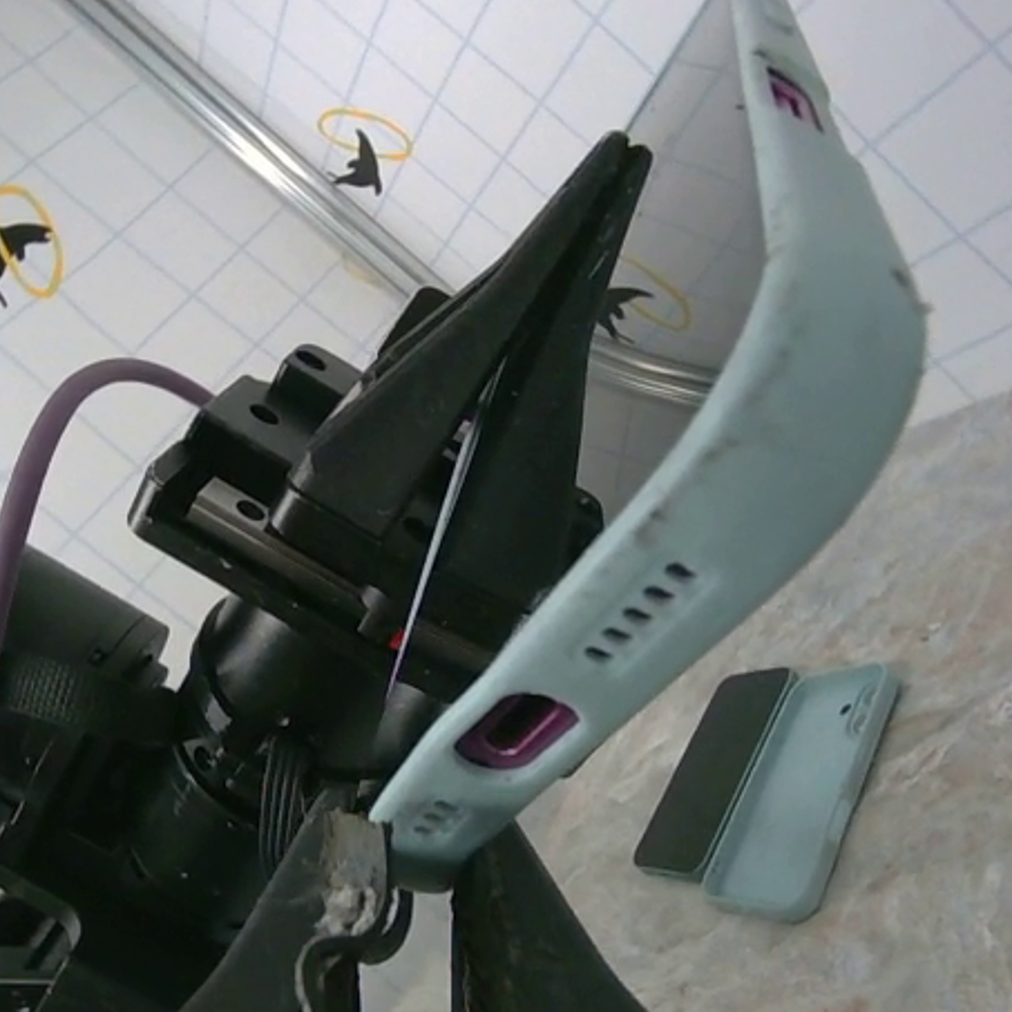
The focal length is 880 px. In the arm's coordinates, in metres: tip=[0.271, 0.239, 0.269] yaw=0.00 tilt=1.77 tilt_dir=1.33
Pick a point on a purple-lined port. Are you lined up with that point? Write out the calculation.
Purple-lined port: pixel (510, 729)
Spot straight below the gripper: right of the image
Offset right in the image ≈ 0.020 m (measured in the arm's xy plane; from this camera angle, the point appears left of the landing spot)
Offset up in the image ≈ -0.019 m
Image right, in the arm's axes = (cos(yaw), sin(yaw)) = (cos(0.00), sin(0.00)) = (1.000, 0.000)
Image up, in the arm's axes = (-sin(yaw), cos(yaw)) = (0.000, 1.000)
Move = offset right × image right + offset up × image up = 0.020 × (1.000, 0.000) + (-0.019) × (0.000, 1.000) = (0.020, -0.019) m
Goal = tip + move = (0.271, 0.239) + (0.020, -0.019) = (0.291, 0.220) m
Length of the move = √(0.020² + (-0.019)²) = 0.028 m
Lined up (within 0.02 m)? 0.028 ≥ 0.02, so no
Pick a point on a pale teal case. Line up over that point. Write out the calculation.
Pale teal case: pixel (789, 405)
Spot straight below the gripper: right of the image
Offset right in the image ≈ 0.049 m (measured in the arm's xy plane; from this camera angle, the point appears left of the landing spot)
Offset up in the image ≈ -0.040 m
Image right, in the arm's axes = (cos(yaw), sin(yaw)) = (cos(0.00), sin(0.00)) = (1.000, 0.000)
Image up, in the arm's axes = (-sin(yaw), cos(yaw)) = (0.000, 1.000)
Move = offset right × image right + offset up × image up = 0.049 × (1.000, 0.000) + (-0.040) × (0.000, 1.000) = (0.049, -0.040) m
Goal = tip + move = (0.271, 0.239) + (0.049, -0.040) = (0.320, 0.199) m
Length of the move = √(0.049² + (-0.040)²) = 0.063 m
Lined up before moving (within 0.02 m)? 0.063 ≥ 0.02, so no
